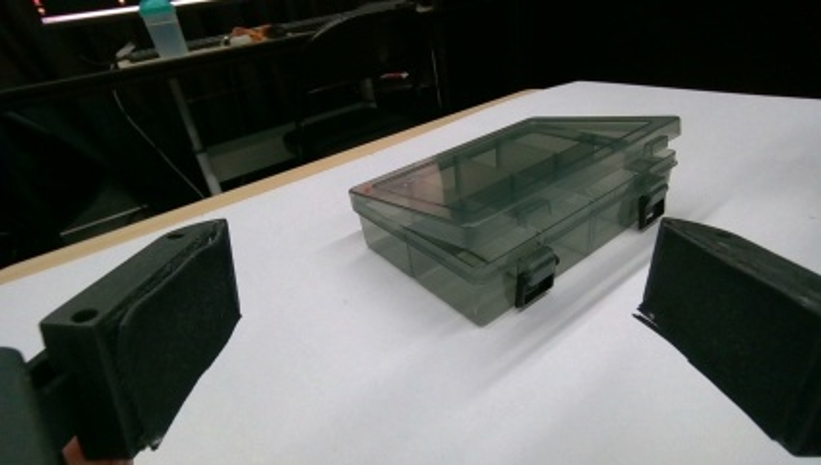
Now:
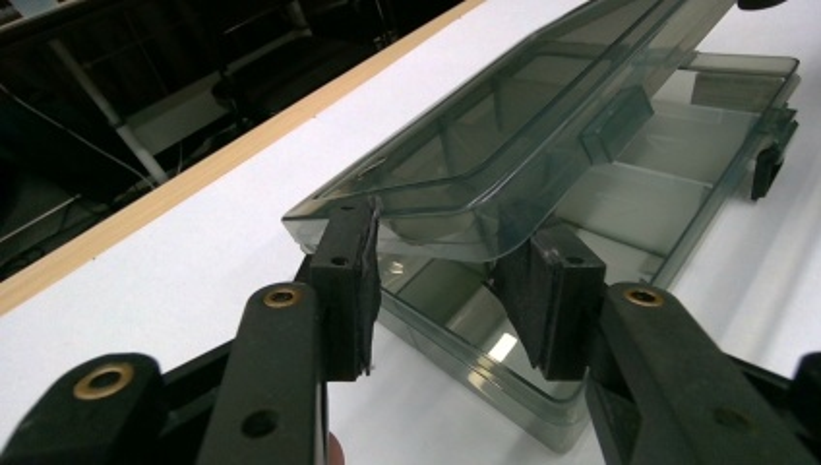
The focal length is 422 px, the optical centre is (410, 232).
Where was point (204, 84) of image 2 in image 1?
[279, 131]
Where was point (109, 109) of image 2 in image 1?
[196, 138]
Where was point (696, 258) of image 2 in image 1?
[593, 254]
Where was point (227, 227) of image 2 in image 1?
[299, 208]
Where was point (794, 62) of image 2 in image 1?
[672, 152]
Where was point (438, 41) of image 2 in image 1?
[472, 119]
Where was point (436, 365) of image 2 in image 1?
[420, 285]
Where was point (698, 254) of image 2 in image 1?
[595, 252]
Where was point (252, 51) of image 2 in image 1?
[323, 112]
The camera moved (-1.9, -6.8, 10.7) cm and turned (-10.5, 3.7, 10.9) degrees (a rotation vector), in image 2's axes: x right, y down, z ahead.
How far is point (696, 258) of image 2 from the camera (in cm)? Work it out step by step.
Same point in image 1: (593, 254)
Lens distortion: small
With the camera's turn undone = (593, 254) rotated by (10.5, -3.7, -10.9) degrees = (557, 145)
Parallax in x = 557 - 696 = -139 px
Pixels from centre = 557 - 410 = 147 px
Depth = (focal length × move right - pixels from centre × move ahead) / parallax = (422 × (-1.9) - 147 × 10.7) / (-139) = (-801.8 - 1572.9) / (-139) = -2374.7 / (-139) = 17.1 cm
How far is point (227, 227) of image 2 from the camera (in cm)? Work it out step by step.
Same point in image 1: (299, 208)
Lens distortion: small
With the camera's turn undone = (299, 208) rotated by (10.5, -3.7, -10.9) degrees = (256, 153)
Parallax in y = 153 - 227 = -74 px
Pixels from centre = 153 - 232 = -79 px
Depth = (focal length × move down - pixels from centre × move ahead) / parallax = (422 × (-6.8) - (-79) × 10.7) / (-74) = (-2869.6 - (-845.3)) / (-74) = -2024.3 / (-74) = 27.4 cm
